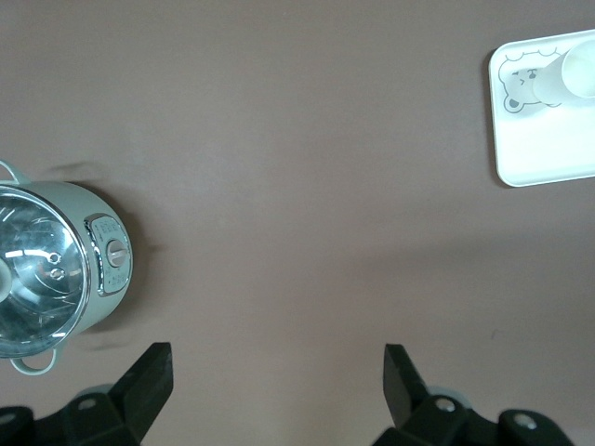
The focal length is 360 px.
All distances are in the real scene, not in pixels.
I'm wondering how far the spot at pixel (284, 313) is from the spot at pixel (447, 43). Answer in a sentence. The 3D distance between the spot at pixel (447, 43) and the spot at pixel (284, 313) comes to 20 inches.
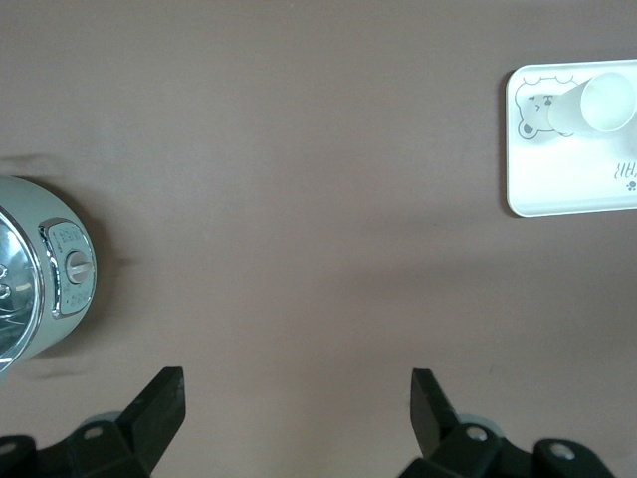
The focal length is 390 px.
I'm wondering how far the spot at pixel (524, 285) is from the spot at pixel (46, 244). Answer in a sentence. The 3D distance between the spot at pixel (46, 244) and the spot at pixel (524, 285) comes to 26 inches.
